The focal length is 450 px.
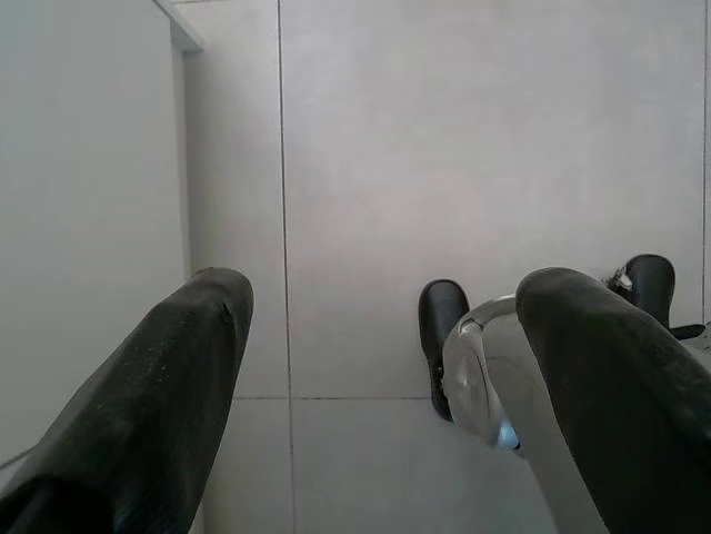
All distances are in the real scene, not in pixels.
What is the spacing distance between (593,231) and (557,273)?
0.60m

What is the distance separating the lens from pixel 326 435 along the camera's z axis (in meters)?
0.66

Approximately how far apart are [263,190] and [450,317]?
0.32m

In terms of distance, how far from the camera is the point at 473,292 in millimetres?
641

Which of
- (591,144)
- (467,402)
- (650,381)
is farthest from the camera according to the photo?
(591,144)

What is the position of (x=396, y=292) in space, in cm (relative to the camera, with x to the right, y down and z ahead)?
(5.2, 3.8, 64.6)

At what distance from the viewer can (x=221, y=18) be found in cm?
62.1

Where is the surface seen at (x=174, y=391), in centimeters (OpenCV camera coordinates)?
(-2.6, 1.7, 6.3)

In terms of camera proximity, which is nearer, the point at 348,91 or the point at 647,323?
the point at 647,323

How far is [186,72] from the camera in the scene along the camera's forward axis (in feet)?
2.12

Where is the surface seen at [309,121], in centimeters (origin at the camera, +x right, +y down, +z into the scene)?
(-7.0, -20.0, 63.0)

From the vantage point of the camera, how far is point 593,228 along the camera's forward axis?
0.62 metres

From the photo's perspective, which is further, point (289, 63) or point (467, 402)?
point (289, 63)

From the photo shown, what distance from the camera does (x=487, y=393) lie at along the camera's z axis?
11.13 inches

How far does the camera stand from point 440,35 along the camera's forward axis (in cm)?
61.1

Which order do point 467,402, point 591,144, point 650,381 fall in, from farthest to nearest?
point 591,144
point 467,402
point 650,381

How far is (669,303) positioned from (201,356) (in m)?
0.71

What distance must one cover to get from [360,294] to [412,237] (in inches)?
4.31

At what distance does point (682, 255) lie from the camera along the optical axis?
2.008 feet

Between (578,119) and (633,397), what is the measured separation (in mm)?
642

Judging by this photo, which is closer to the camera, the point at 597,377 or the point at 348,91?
the point at 597,377

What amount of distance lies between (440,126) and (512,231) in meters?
0.18

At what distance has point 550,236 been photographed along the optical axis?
2.056 feet
